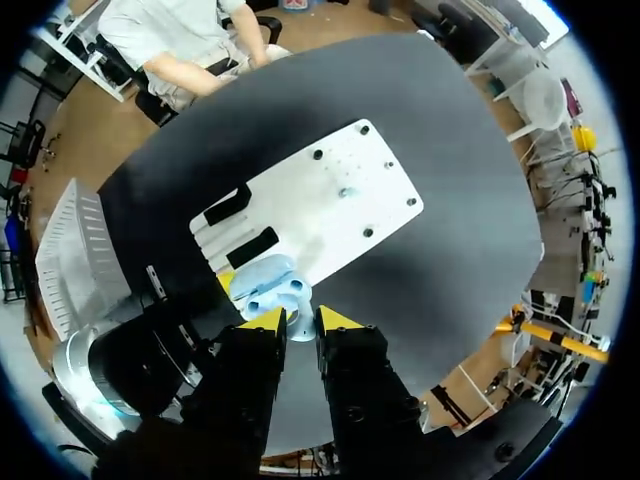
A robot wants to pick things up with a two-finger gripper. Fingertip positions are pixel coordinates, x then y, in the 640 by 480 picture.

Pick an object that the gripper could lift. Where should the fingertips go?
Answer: [[224, 193], [239, 221]]

